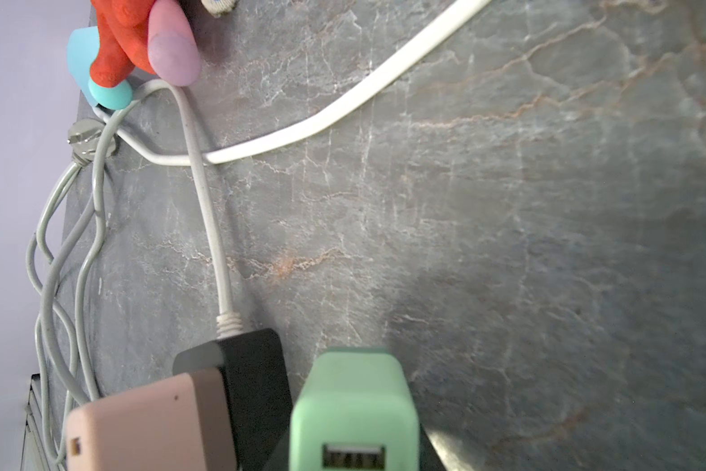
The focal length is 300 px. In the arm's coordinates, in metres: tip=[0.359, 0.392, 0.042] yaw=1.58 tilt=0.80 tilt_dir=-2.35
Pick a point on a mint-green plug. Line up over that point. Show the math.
Mint-green plug: at (353, 410)
Going straight down, the gripper lands at: (391, 403)
Offset right in the image: about 0.022 m (as if seen from straight overhead; perspective puts the point's pixel left of the landing spot)
Offset up in the image: about 0.021 m (as if seen from straight overhead; perspective puts the point's pixel below the landing spot)
Image right, in the arm's axes = (cos(yaw), sin(yaw)) = (cos(1.58), sin(1.58)) = (-0.009, 1.000)
Image up, in the arm's axes = (-sin(yaw), cos(yaw)) = (-1.000, -0.009)
Move = offset right * image right + offset up * image up = 0.022 * (-0.009, 1.000) + 0.021 * (-1.000, -0.009) = (-0.021, 0.022) m
Target = tip + move = (0.359, 0.392) + (-0.021, 0.022) = (0.338, 0.414) m
Length of the move = sqrt((-0.021)^2 + 0.022^2) = 0.030 m
Lined up already (within 0.02 m)? 0.030 >= 0.02, so no
